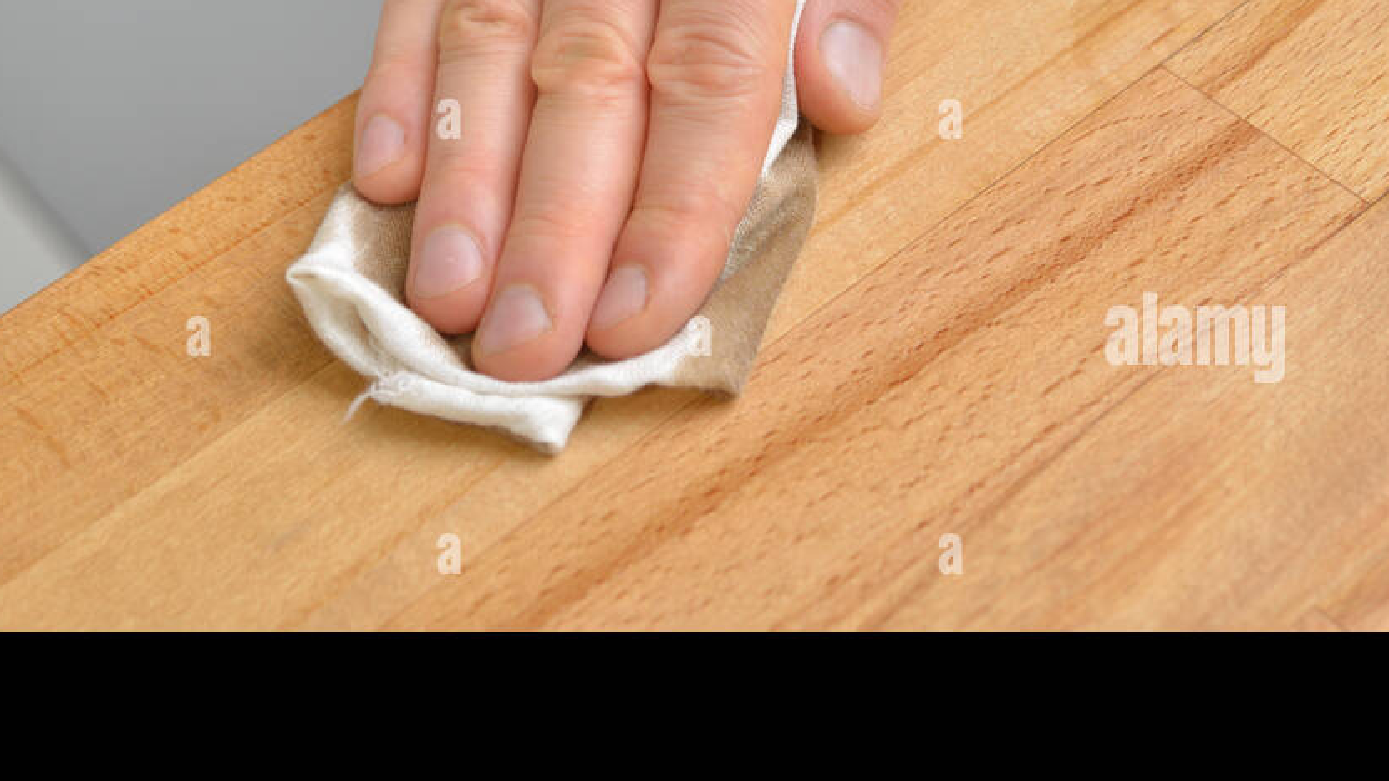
1. Distance of the cloth rag from the lens? Tell me briefly.
It's roughly 53.3 cm from the lens.
2. What depth does the camera see the point at (437, 347) at? Tell me briefly.
I'd estimate 54.6 cm.
3. Please report the distance between the lens and the point at (547, 403). Tell me briefly.
Around 53.3 cm.
